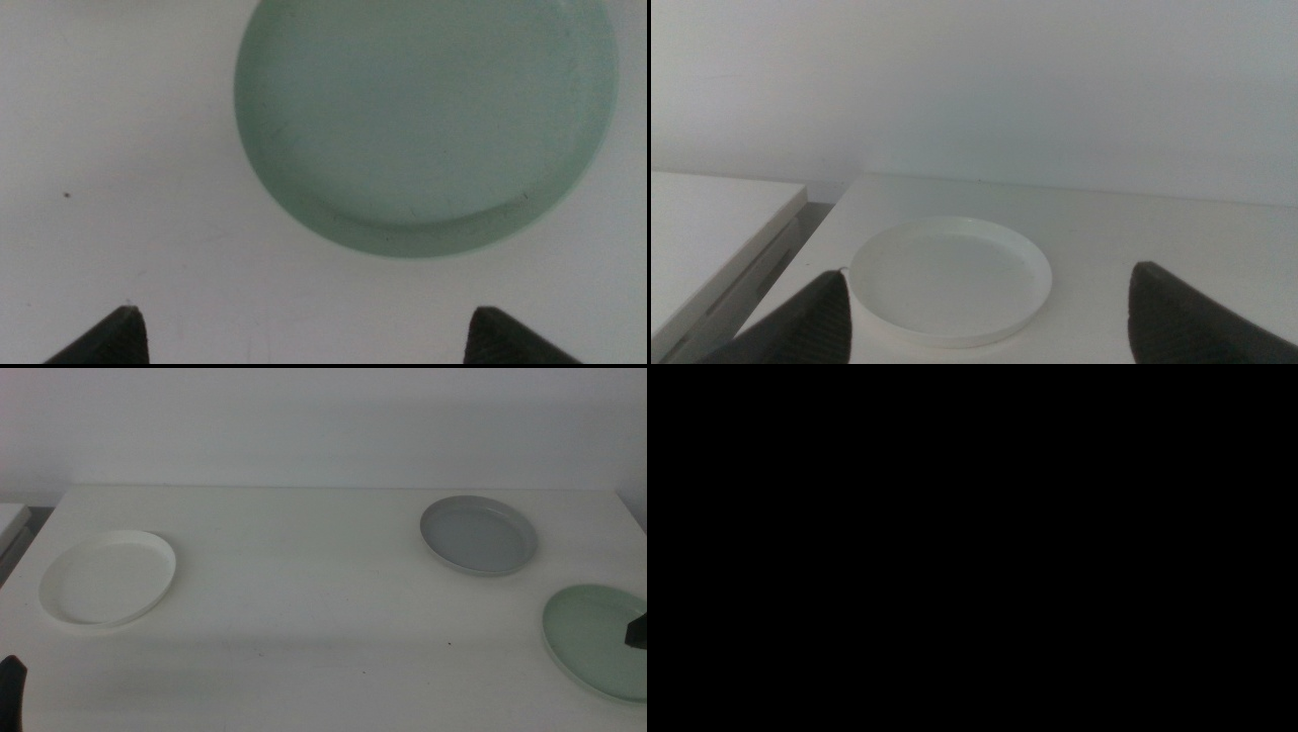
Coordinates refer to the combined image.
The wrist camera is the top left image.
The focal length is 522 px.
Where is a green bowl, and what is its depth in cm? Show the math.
Pixel: (428, 122)
Edges: (239, 129), (606, 129)
Apparent span = 606 - 239 = 367 px
Actual span ≈ 18.1 cm
Distance = focal length * actual span / apparent span = 522 * 18.1 / 367 = 25.7 cm
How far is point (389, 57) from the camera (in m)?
0.280
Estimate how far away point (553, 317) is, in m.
0.251
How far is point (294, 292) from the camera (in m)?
0.276
